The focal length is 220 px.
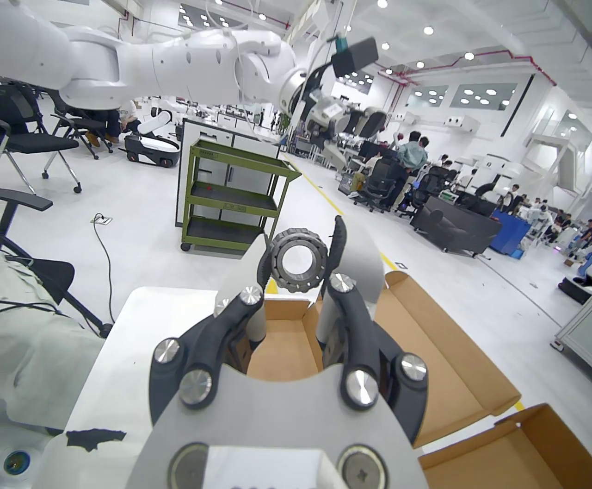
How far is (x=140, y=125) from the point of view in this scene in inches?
116.63

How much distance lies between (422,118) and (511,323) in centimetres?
574.2

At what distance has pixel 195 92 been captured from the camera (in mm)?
385

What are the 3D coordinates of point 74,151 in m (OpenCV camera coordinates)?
(-2.771, -1.091, 2.680)

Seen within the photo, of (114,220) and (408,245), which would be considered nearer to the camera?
(114,220)

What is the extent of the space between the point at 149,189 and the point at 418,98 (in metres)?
6.961

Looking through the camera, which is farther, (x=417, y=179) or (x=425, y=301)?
(x=417, y=179)

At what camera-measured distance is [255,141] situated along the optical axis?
1596mm

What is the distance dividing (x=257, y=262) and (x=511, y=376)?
7.351 ft

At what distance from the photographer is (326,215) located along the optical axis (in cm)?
297.2

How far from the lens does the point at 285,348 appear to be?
19.21 inches

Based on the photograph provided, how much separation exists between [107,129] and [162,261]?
2856mm

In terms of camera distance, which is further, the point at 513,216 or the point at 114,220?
the point at 513,216

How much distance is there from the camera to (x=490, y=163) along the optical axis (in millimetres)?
2647

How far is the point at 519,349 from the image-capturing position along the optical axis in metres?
1.647

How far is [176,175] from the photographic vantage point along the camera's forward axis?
2.901 metres

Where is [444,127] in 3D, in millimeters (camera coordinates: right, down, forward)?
(3974, -2800, 5418)

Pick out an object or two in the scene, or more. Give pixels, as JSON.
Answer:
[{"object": "bearing", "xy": [298, 266]}]
